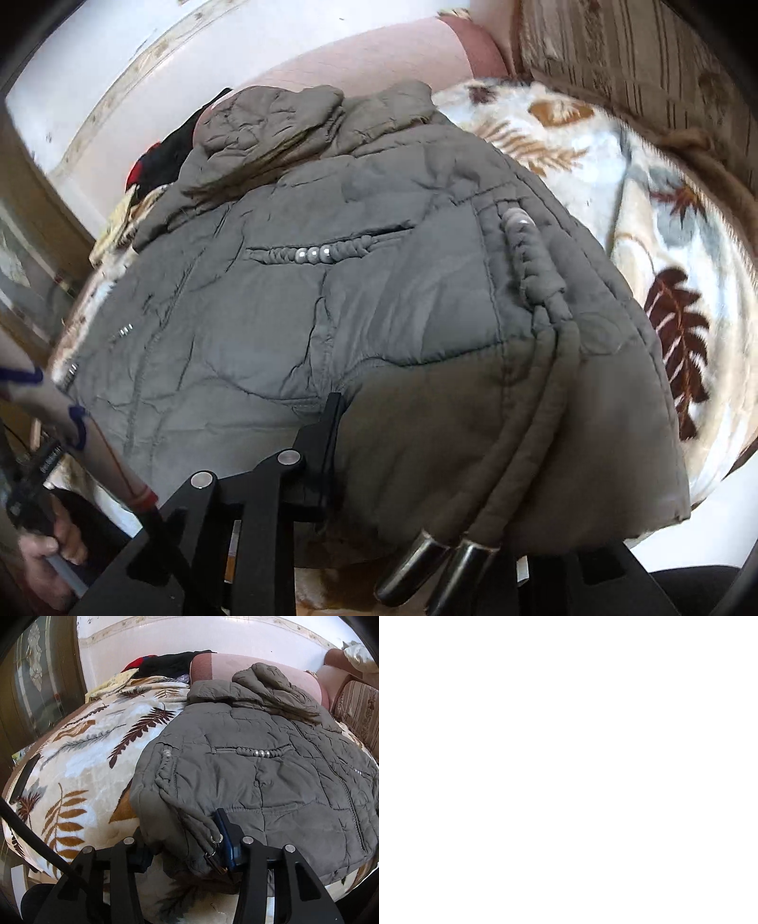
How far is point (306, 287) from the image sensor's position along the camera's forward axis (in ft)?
0.525

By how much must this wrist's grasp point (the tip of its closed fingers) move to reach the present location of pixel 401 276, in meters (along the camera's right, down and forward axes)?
(0.011, -0.061, 0.007)

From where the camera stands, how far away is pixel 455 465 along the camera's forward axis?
0.077m

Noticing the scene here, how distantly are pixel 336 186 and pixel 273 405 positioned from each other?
0.179 metres

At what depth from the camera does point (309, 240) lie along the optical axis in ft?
0.597

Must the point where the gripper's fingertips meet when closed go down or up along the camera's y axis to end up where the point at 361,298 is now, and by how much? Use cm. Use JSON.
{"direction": "up", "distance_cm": 5.0}

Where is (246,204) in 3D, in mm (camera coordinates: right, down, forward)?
(-141, -135, 279)

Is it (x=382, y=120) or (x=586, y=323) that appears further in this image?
(x=382, y=120)

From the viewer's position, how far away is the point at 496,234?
12.4 centimetres

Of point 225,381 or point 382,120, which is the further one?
point 382,120

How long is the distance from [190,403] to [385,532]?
118 millimetres

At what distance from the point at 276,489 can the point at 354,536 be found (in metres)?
0.046

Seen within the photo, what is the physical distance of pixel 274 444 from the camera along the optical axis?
11.1 cm

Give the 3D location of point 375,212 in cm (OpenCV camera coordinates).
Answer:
(0.0, -7.3, 17.5)

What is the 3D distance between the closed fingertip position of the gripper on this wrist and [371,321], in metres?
0.039

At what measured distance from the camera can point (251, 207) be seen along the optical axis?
0.873 ft

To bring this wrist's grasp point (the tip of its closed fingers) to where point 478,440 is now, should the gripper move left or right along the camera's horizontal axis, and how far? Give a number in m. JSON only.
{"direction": "right", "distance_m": 0.030}

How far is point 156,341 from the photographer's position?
0.177m

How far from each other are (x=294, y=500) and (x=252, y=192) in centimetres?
33.8

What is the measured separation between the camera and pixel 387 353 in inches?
4.66

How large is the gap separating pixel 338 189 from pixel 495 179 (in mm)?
124

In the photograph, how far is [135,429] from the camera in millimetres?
128

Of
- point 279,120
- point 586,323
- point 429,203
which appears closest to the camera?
point 586,323

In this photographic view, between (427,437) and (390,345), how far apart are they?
0.044 metres

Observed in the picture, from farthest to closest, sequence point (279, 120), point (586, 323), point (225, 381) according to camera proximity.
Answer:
point (279, 120)
point (225, 381)
point (586, 323)

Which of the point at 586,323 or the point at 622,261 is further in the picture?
the point at 622,261

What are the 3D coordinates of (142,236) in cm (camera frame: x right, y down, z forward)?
(-39.1, -15.3, 35.6)
